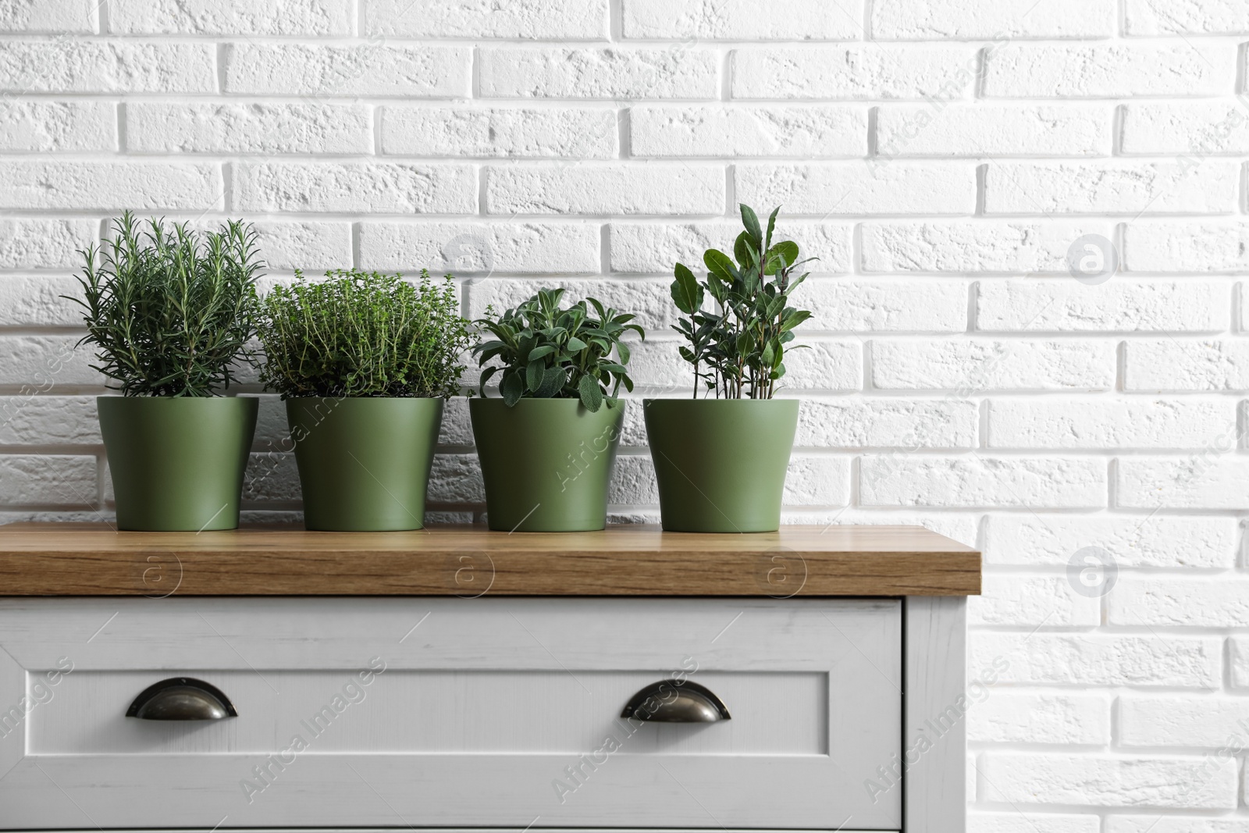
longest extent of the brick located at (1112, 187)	9.0 inches
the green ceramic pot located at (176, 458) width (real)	4.3 inches
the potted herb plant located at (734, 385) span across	4.7 inches
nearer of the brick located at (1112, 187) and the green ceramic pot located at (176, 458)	The green ceramic pot
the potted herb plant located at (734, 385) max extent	10.1 inches
